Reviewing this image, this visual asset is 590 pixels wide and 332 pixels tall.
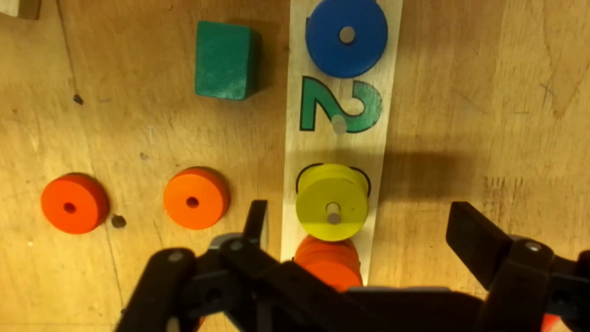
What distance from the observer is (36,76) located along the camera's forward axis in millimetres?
187

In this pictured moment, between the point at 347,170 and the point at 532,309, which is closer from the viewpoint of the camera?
the point at 532,309

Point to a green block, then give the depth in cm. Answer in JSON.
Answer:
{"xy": [221, 62], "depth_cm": 14.8}

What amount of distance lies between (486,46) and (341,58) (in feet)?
0.249

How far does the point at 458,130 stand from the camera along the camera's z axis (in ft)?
0.608

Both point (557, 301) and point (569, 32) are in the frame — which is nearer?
point (557, 301)

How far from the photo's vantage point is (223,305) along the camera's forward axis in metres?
0.116

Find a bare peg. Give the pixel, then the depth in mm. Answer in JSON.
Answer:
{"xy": [339, 124], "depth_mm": 185}

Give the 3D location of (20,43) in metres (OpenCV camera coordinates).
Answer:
(-0.148, -0.067, 0.181)

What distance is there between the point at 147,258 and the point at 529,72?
0.247 metres

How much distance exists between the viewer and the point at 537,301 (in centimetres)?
8.3

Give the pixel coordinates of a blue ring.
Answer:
[347, 60]

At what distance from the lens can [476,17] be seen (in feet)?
0.550

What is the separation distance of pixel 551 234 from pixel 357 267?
0.123m

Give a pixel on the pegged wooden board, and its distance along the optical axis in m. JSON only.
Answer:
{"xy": [332, 150], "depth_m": 0.191}

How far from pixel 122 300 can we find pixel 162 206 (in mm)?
80

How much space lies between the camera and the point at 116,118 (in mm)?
193

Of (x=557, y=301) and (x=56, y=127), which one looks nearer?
(x=557, y=301)

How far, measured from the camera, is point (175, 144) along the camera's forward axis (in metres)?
0.196

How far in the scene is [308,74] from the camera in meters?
0.179

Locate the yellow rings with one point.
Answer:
[322, 198]

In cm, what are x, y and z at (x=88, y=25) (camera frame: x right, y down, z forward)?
(-10.9, -7.5, 17.8)
